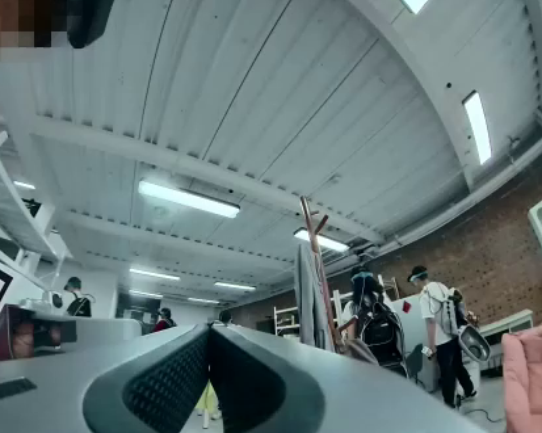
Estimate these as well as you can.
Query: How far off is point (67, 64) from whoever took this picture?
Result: ~0.80 m.
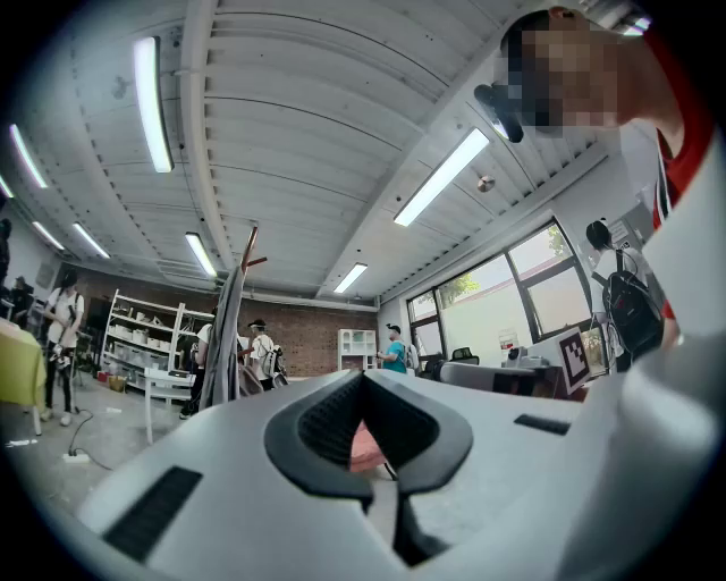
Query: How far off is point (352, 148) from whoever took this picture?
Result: ~1.27 m.
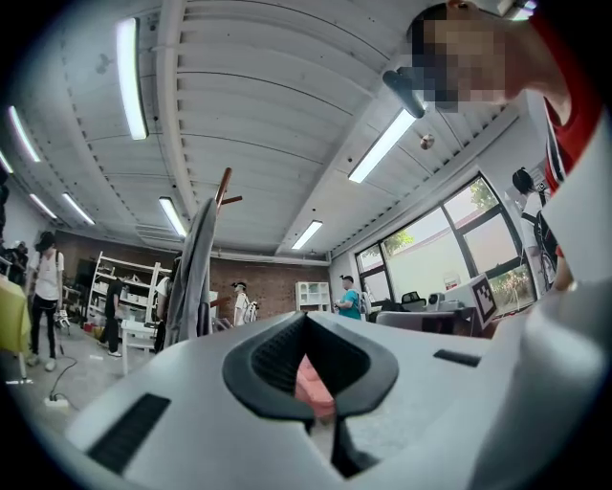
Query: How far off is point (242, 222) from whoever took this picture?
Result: ~2.76 m.
